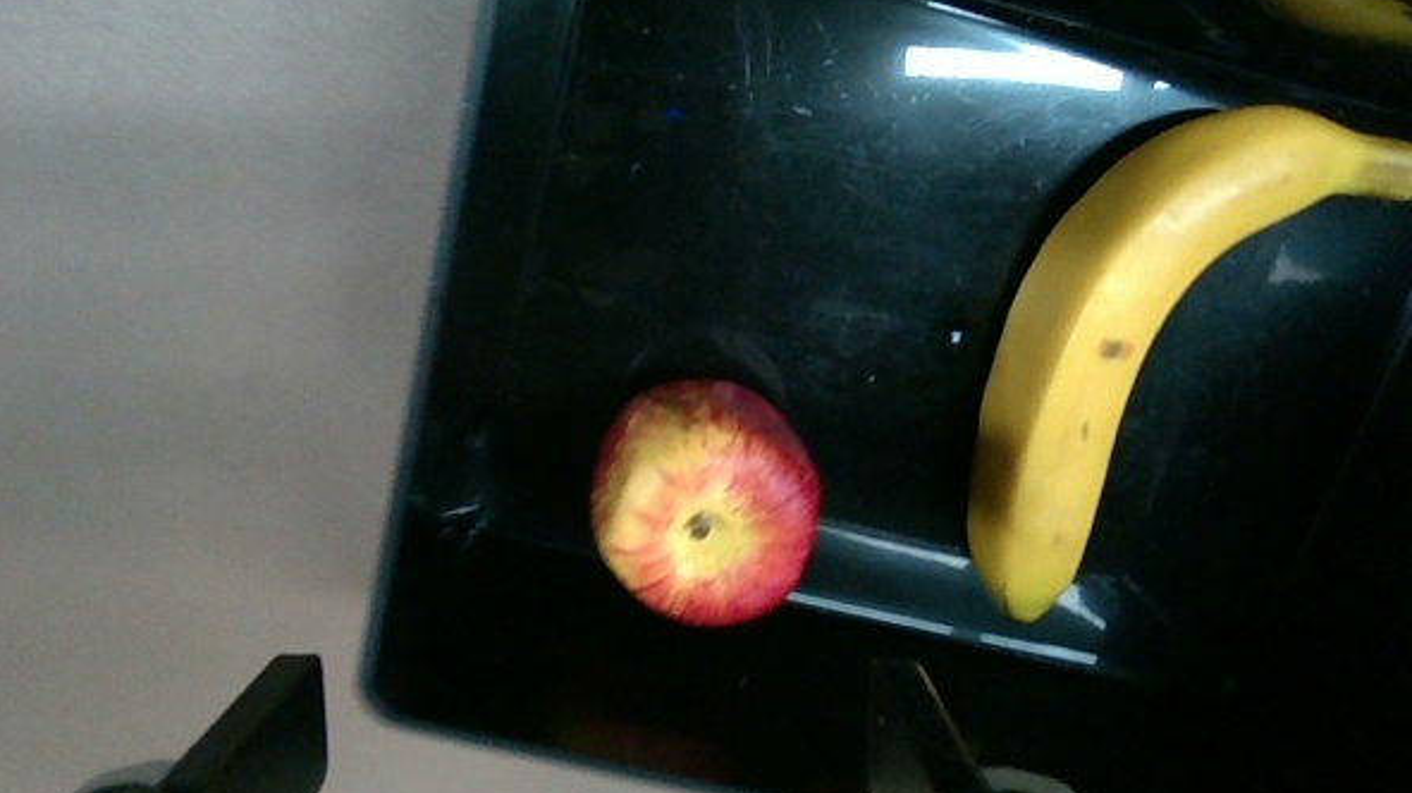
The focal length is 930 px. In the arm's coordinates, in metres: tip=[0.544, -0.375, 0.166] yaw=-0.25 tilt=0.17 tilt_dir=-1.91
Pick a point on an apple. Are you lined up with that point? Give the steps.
Apple: at (703, 533)
Where the gripper would land: (624, 479)
Offset right in the picture ≈ 0.022 m
Offset up in the picture ≈ -0.015 m
Picture right, in the arm's axes = (cos(yaw), sin(yaw)) = (cos(-0.25), sin(-0.25)) = (0.969, -0.247)
Picture up, in the arm's axes = (-sin(yaw), cos(yaw)) = (0.247, 0.969)
Move = offset right * picture right + offset up * picture up = 0.022 * (0.969, -0.247) + (-0.015) * (0.247, 0.969) = (0.018, -0.020) m
New position = tip + move = (0.544, -0.375) + (0.018, -0.020) = (0.562, -0.395) m
Length of the move = sqrt(0.018^2 + (-0.020)^2) = 0.027 m
Lined up (within 0.02 m)? 0.027 >= 0.02, so no
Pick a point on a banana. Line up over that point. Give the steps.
Banana: at (1090, 373)
Where the gripper would land: (624, 479)
Offset right in the picture ≈ 0.141 m
Offset up in the picture ≈ 0.026 m
Picture right, in the arm's axes = (cos(yaw), sin(yaw)) = (cos(-0.25), sin(-0.25)) = (0.969, -0.247)
Picture up, in the arm's axes = (-sin(yaw), cos(yaw)) = (0.247, 0.969)
Move = offset right * picture right + offset up * picture up = 0.141 * (0.969, -0.247) + 0.026 * (0.247, 0.969) = (0.143, -0.010) m
New position = tip + move = (0.544, -0.375) + (0.143, -0.010) = (0.687, -0.385) m
Length of the move = sqrt(0.143^2 + (-0.010)^2) = 0.143 m
Lined up to begin with (within 0.02 m)? 0.143 >= 0.02, so no
